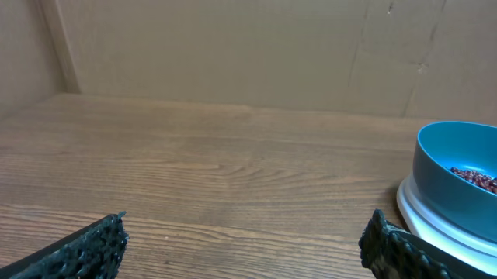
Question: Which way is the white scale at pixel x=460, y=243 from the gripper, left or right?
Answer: Confirmed: right.

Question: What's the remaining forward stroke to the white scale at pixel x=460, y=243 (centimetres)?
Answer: 11.5 cm ahead.

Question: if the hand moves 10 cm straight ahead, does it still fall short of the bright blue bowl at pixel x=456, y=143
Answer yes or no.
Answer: yes

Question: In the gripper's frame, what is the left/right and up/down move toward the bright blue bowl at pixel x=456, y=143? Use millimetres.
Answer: Move the gripper 279 mm to the right and 80 mm down.

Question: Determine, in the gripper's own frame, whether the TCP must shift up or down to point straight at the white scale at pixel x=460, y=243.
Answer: For pointing at the white scale at pixel x=460, y=243, the required vertical shift in the tool frame is down.

